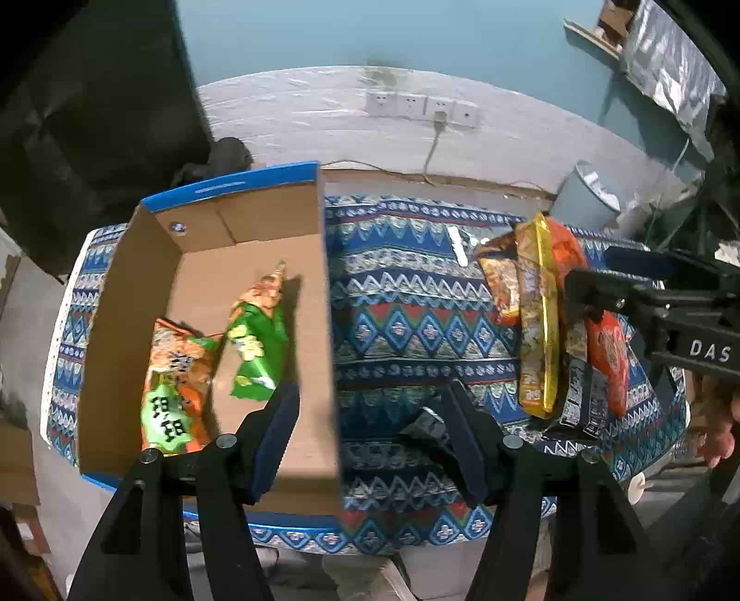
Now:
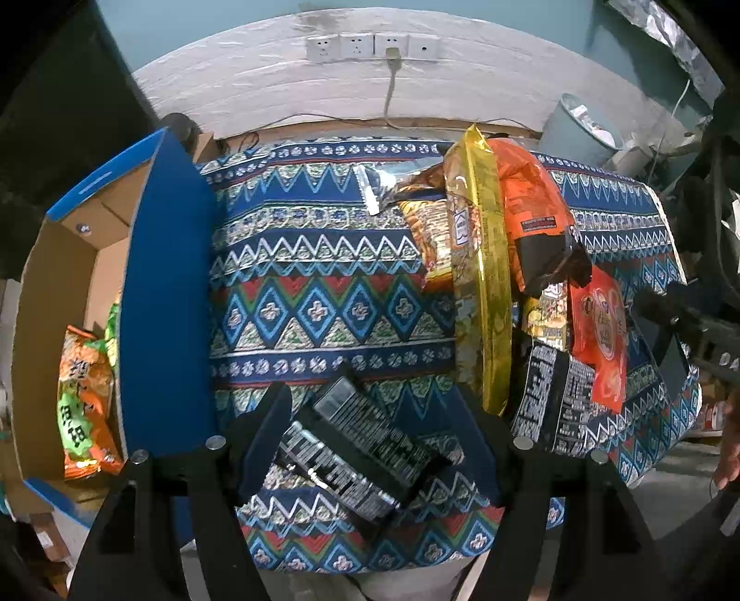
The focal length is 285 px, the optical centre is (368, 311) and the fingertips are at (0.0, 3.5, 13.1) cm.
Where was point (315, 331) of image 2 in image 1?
[429, 346]
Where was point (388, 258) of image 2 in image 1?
[472, 298]
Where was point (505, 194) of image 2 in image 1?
[554, 259]
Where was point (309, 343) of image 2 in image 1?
[426, 354]
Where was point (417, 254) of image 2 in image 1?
[490, 298]
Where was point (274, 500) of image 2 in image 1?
[397, 479]
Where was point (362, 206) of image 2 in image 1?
[453, 258]
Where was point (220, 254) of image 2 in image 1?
[340, 280]
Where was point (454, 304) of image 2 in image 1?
[520, 332]
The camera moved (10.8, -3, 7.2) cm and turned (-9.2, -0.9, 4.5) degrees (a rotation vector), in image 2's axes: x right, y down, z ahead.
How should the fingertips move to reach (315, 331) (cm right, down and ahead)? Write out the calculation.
Same point in image 1: (429, 346)
Lens distortion: small
Without the rotation = (429, 346) rotated by (9.2, 0.9, -4.5) degrees = (434, 295)
Parallax in x = 434 − 315 = 119 px
Pixels from centre = 434 − 368 = 66 px
Depth = (focal length × move right − pixels from centre × move ahead) / parallax = (285 × 10.8 − 66 × 7.2) / 119 = (3078 − 475.2) / 119 = 2602.8 / 119 = 21.9 cm
Right of the camera = (x − centre x) × depth / focal length = (315 − 368) × 21.9 / 285 = -4.1 cm
Down from the camera = (y − centre y) × depth / focal length = (331 − 311) × 21.9 / 285 = 1.5 cm
From the fingertips = (right, down, depth) − fingertips = (-4.1, 1.5, 21.9) − (0.0, 3.5, 13.1) = (-4.1, -2.0, 8.8) cm
Would the fingertips close on that exact spot? no
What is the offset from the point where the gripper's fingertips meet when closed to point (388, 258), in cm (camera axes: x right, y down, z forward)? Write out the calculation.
Same point in image 1: (472, 298)
Lens distortion: too large to triangulate
Depth ≈ 23.9 cm
Right of the camera = (x − centre x) × depth / focal length = (388 − 368) × 23.9 / 285 = 1.7 cm
Down from the camera = (y − centre y) × depth / focal length = (258 − 311) × 23.9 / 285 = -4.4 cm
From the fingertips = (right, down, depth) − fingertips = (1.7, -4.4, 23.9) − (0.0, 3.5, 13.1) = (1.7, -7.9, 10.8) cm
Would the fingertips close on that exact spot? no
